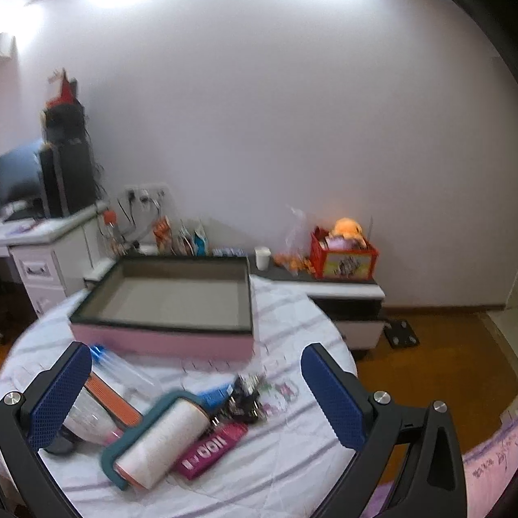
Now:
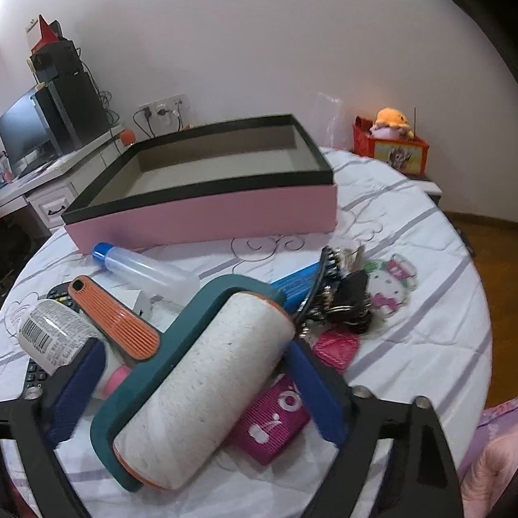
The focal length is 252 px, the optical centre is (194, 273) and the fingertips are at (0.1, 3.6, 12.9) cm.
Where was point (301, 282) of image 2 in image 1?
[219, 393]
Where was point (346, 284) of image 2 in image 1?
[244, 399]
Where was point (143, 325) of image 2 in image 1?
[130, 408]
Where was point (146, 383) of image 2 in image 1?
[133, 437]
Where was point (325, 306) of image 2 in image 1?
[230, 409]
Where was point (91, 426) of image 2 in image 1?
[101, 458]
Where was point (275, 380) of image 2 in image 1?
[197, 442]
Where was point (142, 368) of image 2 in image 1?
[131, 430]
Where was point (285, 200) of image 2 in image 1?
[219, 342]
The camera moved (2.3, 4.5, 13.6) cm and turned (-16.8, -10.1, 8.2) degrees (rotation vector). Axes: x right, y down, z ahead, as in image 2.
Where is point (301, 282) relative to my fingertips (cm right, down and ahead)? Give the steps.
Match in image 1: (219, 393)
Lens distortion: large, but it mostly cancels out here
Without the rotation = (219, 393) rotated by (16.8, 10.1, -8.2) degrees = (272, 307)
Shift in x = 272 - 301 = -29 px
Pixels from centre = 272 - 194 = 78 px
Depth = (focal length · move right - pixels from centre · move ahead) / shift = (252 · 2.3 - 78 · 13.6) / (-29) = (579.6 - 1060.8) / (-29) = -481.2 / (-29) = 16.6 cm
Right of the camera ≈ 7.6 cm
Down from the camera ≈ 0.6 cm
Offset = (right, down, depth) - fingertips = (7.6, 0.6, 16.6) - (0.1, 3.6, 12.9) = (7.5, -3.0, 3.7) cm
Is that point where the fingertips would close? no
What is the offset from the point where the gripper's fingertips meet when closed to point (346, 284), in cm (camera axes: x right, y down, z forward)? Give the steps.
Match in image 1: (244, 399)
Lens distortion: too large to triangulate
Estimated depth ≈ 13.7 cm
Right of the camera ≈ 9.5 cm
Down from the camera ≈ 0.7 cm
Offset = (right, down, depth) - fingertips = (9.5, 0.7, 13.7) - (0.1, 3.6, 12.9) = (9.4, -2.9, 0.8) cm
Is that point where the fingertips would close? no
